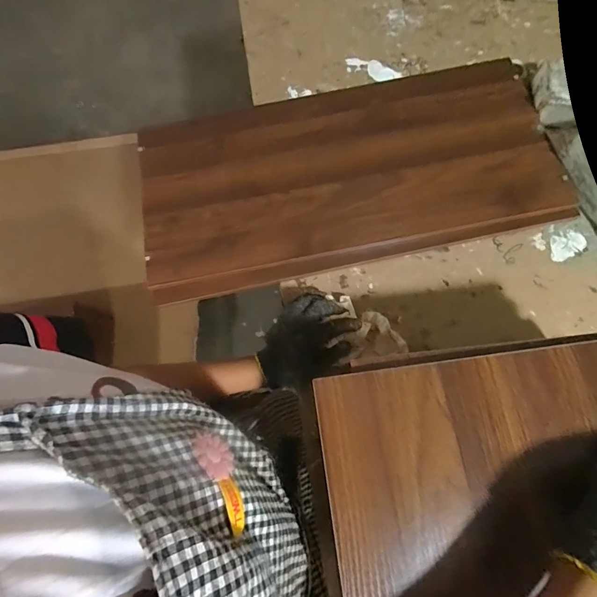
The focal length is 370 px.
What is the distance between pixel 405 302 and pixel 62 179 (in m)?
1.723

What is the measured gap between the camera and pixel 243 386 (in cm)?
52.9

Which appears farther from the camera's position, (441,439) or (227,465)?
(441,439)

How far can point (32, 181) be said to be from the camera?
1.707 m

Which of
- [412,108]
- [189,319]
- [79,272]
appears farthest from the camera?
[79,272]

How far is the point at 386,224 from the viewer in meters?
0.598

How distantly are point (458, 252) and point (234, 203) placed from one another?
0.386m

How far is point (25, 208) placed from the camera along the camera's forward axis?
1.781 m

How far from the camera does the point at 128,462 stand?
225mm

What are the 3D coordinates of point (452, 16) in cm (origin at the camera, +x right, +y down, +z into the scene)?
(30.8, -56.4, 74.1)

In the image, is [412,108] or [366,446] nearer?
[366,446]

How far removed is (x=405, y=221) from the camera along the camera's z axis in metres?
0.601

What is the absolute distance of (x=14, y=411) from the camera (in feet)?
0.644

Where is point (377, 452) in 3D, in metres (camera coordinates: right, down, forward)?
(0.077, 0.149, 0.359)

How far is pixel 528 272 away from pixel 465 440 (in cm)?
37.1

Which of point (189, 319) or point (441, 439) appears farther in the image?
point (189, 319)

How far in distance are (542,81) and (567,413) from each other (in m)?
0.588

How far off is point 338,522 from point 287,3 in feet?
3.000

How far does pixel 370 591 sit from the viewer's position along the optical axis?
1.044 ft

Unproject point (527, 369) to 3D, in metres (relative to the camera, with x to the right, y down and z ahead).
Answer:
(0.233, 0.072, 0.376)

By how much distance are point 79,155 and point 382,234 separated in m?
1.551

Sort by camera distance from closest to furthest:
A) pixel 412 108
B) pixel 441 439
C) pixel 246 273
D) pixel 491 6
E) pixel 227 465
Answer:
pixel 227 465
pixel 441 439
pixel 246 273
pixel 412 108
pixel 491 6

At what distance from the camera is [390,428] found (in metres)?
0.361
